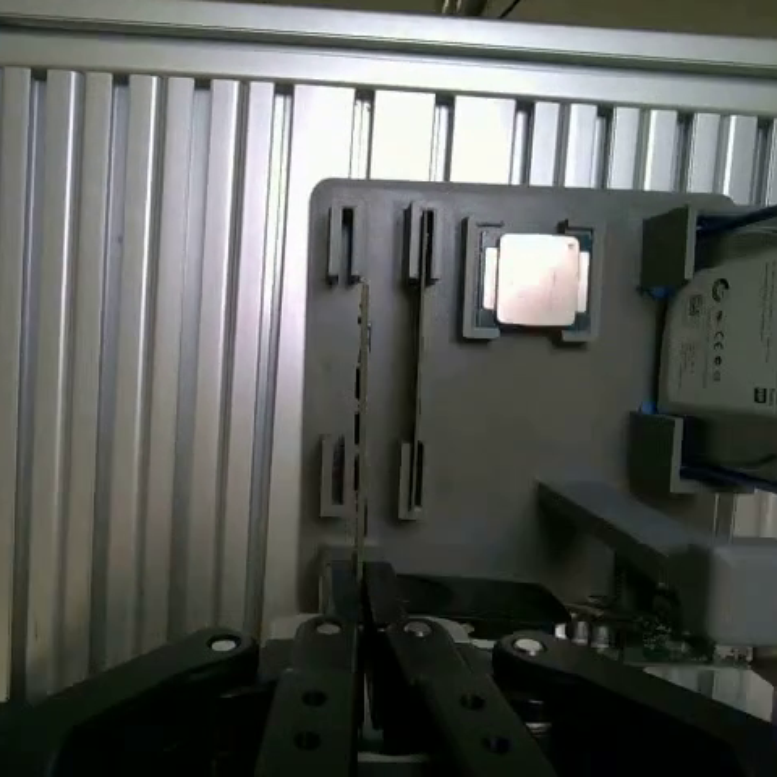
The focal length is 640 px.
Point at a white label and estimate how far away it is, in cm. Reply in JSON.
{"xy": [743, 352], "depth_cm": 24.9}
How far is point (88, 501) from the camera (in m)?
0.318
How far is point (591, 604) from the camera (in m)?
0.275
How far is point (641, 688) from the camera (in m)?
0.088
